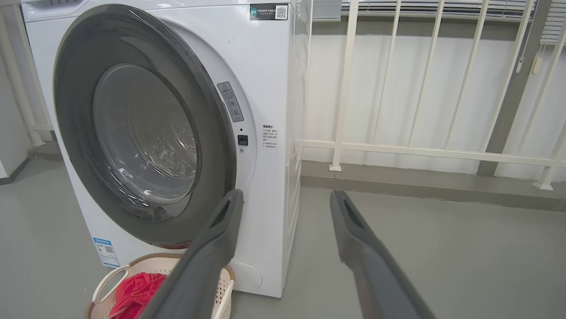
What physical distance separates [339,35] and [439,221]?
1099mm

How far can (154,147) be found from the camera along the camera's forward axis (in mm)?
577

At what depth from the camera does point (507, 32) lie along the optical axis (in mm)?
1228

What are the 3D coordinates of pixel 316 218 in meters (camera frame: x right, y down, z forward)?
(0.153, 0.277, 1.070)

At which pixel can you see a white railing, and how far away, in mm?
(425,150), 1337 mm

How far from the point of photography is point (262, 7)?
41.5cm

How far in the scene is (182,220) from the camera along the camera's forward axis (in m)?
0.538

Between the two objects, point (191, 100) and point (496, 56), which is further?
point (496, 56)

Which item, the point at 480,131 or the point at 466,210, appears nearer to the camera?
the point at 466,210

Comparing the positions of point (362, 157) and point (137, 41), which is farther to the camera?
point (362, 157)

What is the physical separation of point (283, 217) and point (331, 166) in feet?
3.127

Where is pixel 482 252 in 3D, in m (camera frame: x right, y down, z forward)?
(0.773, 0.359, 0.865)

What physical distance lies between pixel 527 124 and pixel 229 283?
1619mm

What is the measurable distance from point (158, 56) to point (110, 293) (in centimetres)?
54.4

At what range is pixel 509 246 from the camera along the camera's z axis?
2.936ft

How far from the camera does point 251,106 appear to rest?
47.0 cm

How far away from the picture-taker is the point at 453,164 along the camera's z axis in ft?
4.861

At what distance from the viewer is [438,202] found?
1.237m
